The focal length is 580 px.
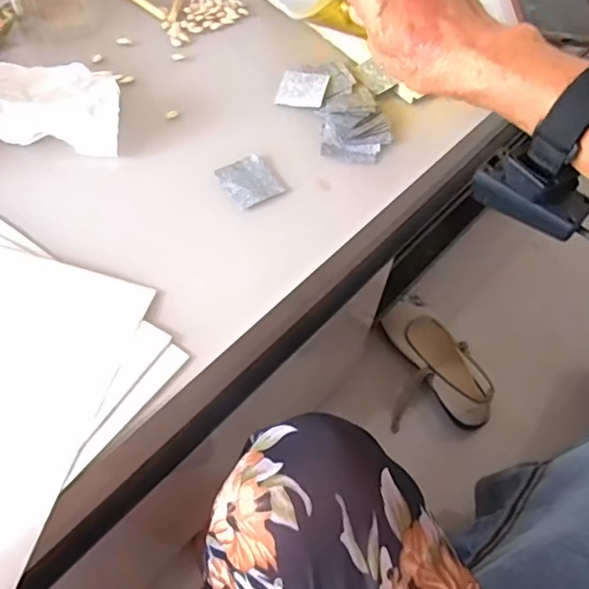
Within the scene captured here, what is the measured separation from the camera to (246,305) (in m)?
0.369

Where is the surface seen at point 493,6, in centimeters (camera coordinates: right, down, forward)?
(19.6, -28.5, 57.1)

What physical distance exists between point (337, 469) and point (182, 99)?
325 mm

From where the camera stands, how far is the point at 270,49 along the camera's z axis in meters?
0.513

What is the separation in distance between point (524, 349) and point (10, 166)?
0.822 metres

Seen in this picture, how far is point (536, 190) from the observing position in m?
0.339

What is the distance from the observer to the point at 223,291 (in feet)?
1.225

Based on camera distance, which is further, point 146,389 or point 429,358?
point 429,358

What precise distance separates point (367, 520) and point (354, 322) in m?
0.553

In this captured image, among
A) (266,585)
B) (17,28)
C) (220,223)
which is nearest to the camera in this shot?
(266,585)

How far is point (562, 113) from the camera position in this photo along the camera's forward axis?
1.030ft

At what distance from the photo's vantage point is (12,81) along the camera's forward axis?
45.3 cm

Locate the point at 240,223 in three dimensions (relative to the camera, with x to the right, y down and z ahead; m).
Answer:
(-0.038, -0.050, 0.405)

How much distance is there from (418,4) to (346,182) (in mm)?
128

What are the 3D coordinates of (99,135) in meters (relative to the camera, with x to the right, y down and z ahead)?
(-0.143, -0.116, 0.422)

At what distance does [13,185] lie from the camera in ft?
1.356

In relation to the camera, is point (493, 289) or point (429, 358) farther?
point (493, 289)

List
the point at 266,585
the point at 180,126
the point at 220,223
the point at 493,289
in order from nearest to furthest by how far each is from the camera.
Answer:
the point at 266,585, the point at 220,223, the point at 180,126, the point at 493,289

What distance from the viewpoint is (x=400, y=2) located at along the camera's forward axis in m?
0.355

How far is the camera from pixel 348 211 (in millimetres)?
419

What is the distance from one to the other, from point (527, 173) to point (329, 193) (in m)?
0.142

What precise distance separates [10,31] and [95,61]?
3.47 inches
